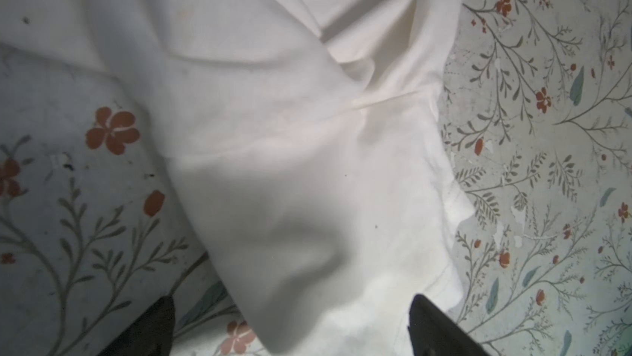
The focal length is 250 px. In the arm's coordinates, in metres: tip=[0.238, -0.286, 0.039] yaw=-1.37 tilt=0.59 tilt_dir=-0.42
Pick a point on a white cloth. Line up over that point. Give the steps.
White cloth: at (279, 55)
Where the gripper would land: (268, 284)
Offset right in the image ≈ -0.009 m (as if seen from straight overhead; perspective puts the point's pixel right of the landing spot)
Offset up in the image ≈ 0.082 m
Image right, in the arm's axes = (cos(yaw), sin(yaw)) = (cos(-1.37), sin(-1.37)) = (0.199, -0.980)
Image up, in the arm's axes = (-sin(yaw), cos(yaw)) = (0.980, 0.199)
Move = offset right · image right + offset up · image up = -0.009 · (0.199, -0.980) + 0.082 · (0.980, 0.199) = (0.079, 0.025) m
Target = tip + move = (0.238, -0.286) + (0.079, 0.025) = (0.317, -0.261) m
Distance to move = √(0.079² + 0.025²) = 0.083 m
Lined up before moving (within 0.02 m)? 0.083 ≥ 0.02, so no
